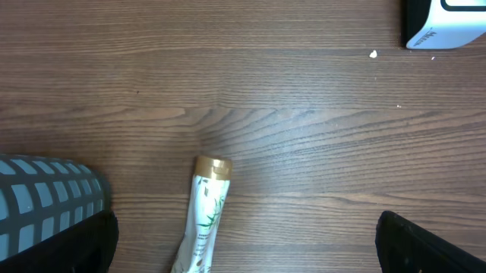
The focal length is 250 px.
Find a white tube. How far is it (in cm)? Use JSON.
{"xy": [213, 167], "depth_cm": 30.2}
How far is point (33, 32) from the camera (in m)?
0.356
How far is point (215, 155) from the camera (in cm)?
35.0
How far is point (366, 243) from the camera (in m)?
0.347
